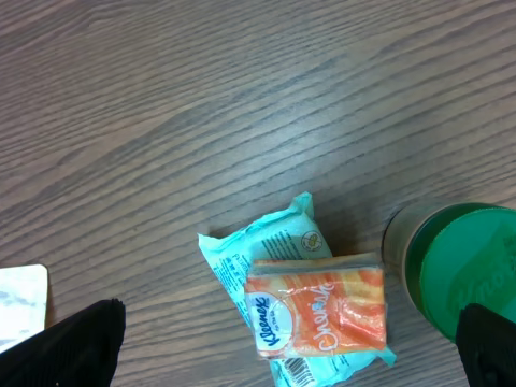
Query: Align with the green cap: left or right? Answer in a sentence.
Result: In this image, the green cap sits on the gripper's right.
Query: Which way, and how far, should the hand shift sideways to be centered on the pale teal packet at [282, 237]? (Unit: inches) Answer in a sentence.
Result: The lateral shift required before the jaws line up with the pale teal packet at [282, 237] is 0.3 in to the left.
Query: Measured only along the gripper's pointing direction, how far away from the fingertips is the green cap? (Unit: inches) Answer in a sentence.
Result: The gripper's remaining advance to be level with the green cap is 2.2 in.
Query: Is the target, the orange packet at [313, 299], left or right of where the fingers are? Answer in a sentence.
Result: The lateral correction needed for the orange packet at [313, 299] is to the right.
Query: Advance the TCP 2 in along its approach direction: would it remain short of the pale teal packet at [282, 237]?
Result: Yes
Query: How far must I push the gripper forward so the fingertips line up with the orange packet at [313, 299]? (Unit: inches) Answer in a sentence.
Result: The remaining forward travel before the fingers are even with the orange packet at [313, 299] is 2.9 in.
